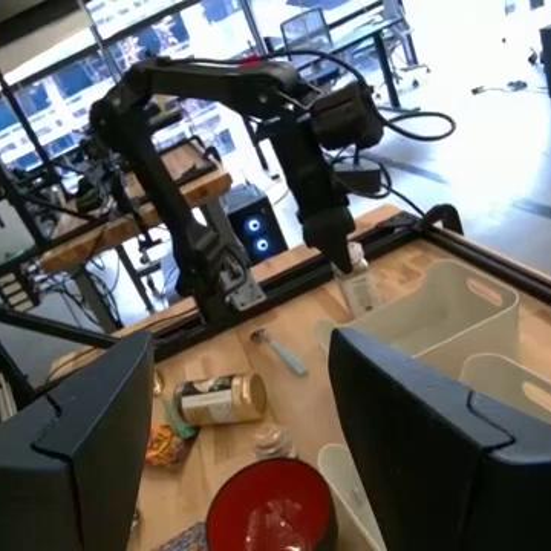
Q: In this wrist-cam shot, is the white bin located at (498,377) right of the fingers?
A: yep
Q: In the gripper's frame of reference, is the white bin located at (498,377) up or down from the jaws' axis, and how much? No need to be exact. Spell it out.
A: one hundred eighty-eight millimetres down
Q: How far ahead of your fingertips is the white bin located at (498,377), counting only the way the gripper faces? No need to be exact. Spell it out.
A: two hundred eighty-five millimetres
